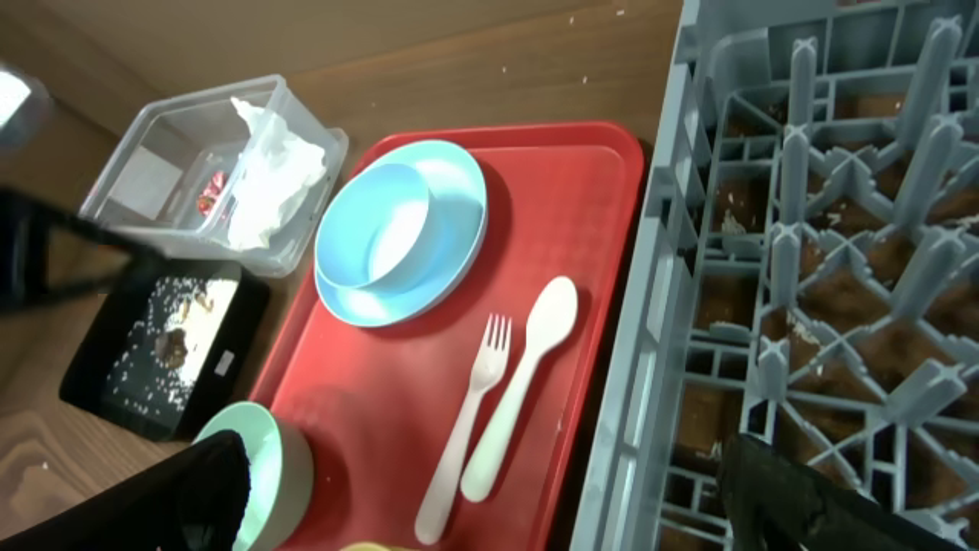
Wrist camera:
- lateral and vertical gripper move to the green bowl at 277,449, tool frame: Left by 15.3 cm, then down by 19.6 cm
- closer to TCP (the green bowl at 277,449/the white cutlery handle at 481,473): The white cutlery handle
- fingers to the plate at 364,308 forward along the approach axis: 30.5 cm
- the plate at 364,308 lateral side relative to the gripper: Left
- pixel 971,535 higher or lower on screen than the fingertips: Lower
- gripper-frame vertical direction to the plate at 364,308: Down
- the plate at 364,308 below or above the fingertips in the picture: Above
